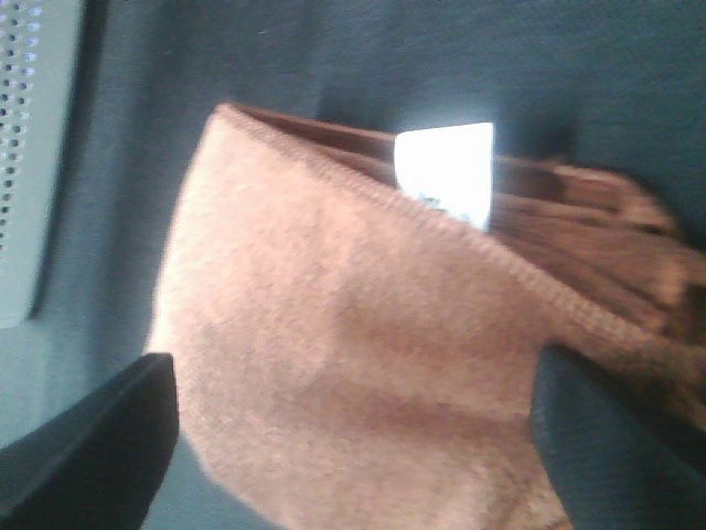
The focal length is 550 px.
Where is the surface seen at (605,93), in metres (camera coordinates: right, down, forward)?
(0.061, -0.037, 0.135)

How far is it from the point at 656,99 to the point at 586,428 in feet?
0.25

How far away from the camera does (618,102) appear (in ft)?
0.44

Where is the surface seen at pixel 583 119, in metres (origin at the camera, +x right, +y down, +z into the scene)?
(0.057, -0.031, 0.138)

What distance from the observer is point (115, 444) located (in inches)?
3.55

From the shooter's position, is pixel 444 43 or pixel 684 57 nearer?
pixel 684 57

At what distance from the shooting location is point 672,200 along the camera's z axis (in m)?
0.12

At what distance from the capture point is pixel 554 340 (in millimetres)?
122

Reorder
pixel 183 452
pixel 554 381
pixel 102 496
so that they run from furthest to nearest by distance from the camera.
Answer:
pixel 183 452 > pixel 554 381 > pixel 102 496

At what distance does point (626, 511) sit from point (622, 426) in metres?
0.01

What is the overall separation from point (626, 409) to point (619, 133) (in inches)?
2.80

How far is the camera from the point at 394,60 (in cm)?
17.9

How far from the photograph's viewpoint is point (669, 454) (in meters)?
0.08

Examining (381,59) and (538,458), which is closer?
(538,458)

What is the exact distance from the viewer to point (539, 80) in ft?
0.48

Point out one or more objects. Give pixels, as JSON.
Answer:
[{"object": "towel", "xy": [330, 363]}]

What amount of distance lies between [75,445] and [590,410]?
0.08 metres

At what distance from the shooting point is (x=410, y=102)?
17.3 cm
